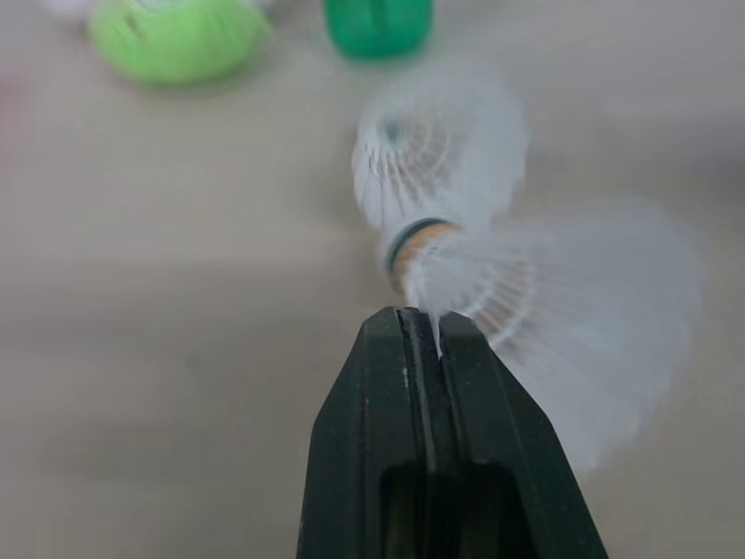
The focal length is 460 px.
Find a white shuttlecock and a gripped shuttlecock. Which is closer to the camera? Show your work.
White shuttlecock: at (440, 146), depth ≈ 18.0 cm
Gripped shuttlecock: at (158, 41), depth ≈ 28.0 cm
Depths: 18.0 < 28.0
Closer to the camera: white shuttlecock
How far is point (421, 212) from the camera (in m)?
0.16
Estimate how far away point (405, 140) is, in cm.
18.1
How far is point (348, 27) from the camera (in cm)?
29.8
